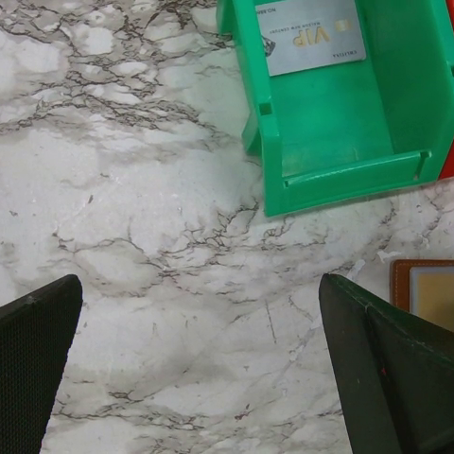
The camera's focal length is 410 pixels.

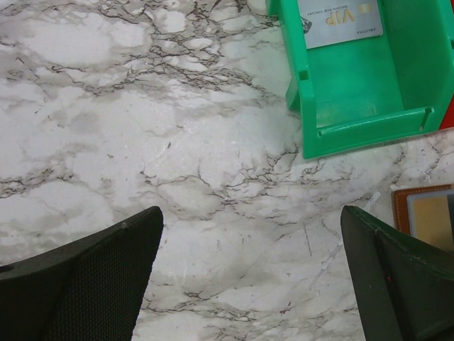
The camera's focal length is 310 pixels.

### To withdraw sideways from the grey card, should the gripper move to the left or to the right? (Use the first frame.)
left

